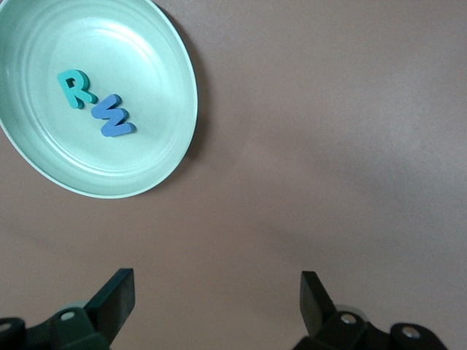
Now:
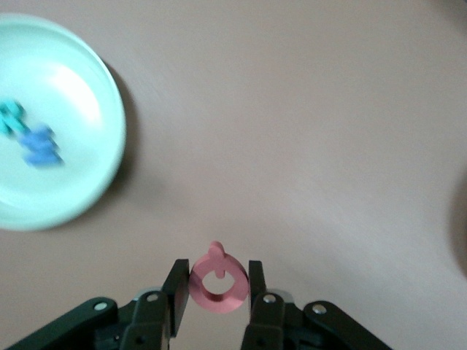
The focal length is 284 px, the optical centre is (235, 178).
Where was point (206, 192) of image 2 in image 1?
[288, 147]
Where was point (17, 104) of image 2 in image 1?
[80, 72]
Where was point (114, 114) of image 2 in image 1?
[181, 72]
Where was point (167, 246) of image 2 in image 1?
[250, 202]
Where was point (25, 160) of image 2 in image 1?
[101, 131]
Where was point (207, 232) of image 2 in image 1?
[290, 187]
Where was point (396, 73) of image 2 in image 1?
out of view
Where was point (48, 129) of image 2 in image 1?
[115, 95]
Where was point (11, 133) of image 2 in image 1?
[82, 105]
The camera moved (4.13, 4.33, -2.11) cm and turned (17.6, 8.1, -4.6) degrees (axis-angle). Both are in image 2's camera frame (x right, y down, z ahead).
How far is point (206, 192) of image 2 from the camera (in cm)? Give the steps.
Match in image 1: (288, 147)
Lens distortion: small
Corrected for the turn = (288, 147) rotated by (-17.6, -8.1, 4.6) degrees = (246, 238)
Disparity in y = 238 - 192 = 46 px
Pixels from centre = 238 - 178 = 60 px
Depth = (focal length × move down - pixels from centre × move ahead) / disparity = (284 × 4.33 - 60 × (-2.11)) / 46 = (1229.72 - (-126.6)) / 46 = 1356.32 / 46 = 29.5 cm
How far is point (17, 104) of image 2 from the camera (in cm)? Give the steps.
Match in image 1: (80, 72)
Lens distortion: small
Corrected for the turn = (80, 72) rotated by (-17.6, -8.1, 4.6) degrees = (43, 145)
Disparity in y = 145 - 104 = 41 px
Pixels from centre = 145 - 178 = -33 px
Depth = (focal length × move down - pixels from centre × move ahead) / disparity = (284 × 4.33 - (-33) × (-2.11)) / 41 = (1229.72 - 69.63) / 41 = 1160.09 / 41 = 28.3 cm
